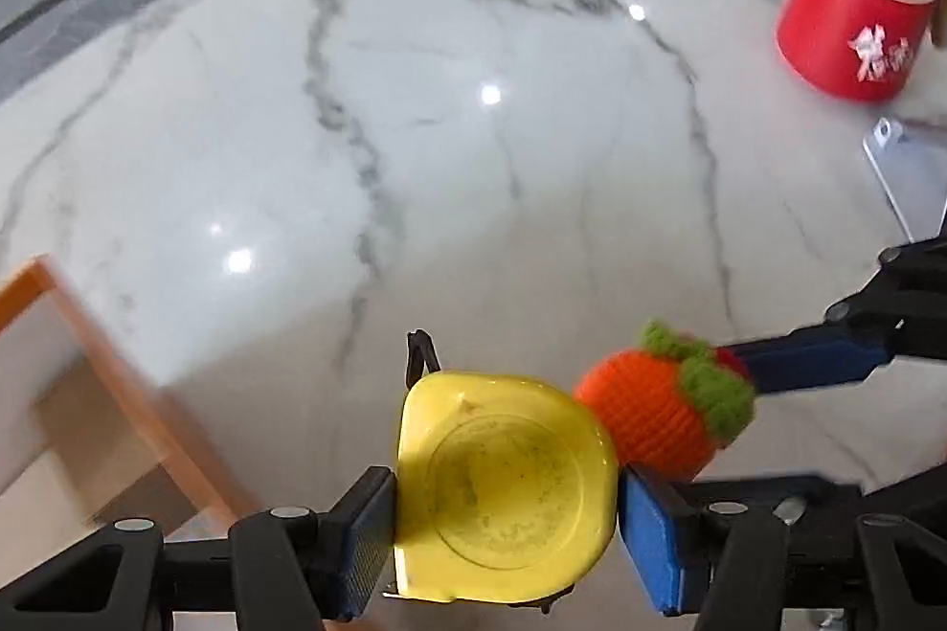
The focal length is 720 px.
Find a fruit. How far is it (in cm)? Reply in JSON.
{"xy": [655, 417], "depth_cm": 18.6}
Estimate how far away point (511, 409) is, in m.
0.143
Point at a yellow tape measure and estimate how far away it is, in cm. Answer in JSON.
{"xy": [505, 498], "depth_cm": 14.1}
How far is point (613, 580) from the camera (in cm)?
27.6
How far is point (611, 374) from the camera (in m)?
0.196
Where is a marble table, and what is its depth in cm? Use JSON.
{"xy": [368, 147], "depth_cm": 38.3}
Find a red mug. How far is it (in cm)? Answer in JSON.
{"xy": [855, 29], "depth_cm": 36.3}
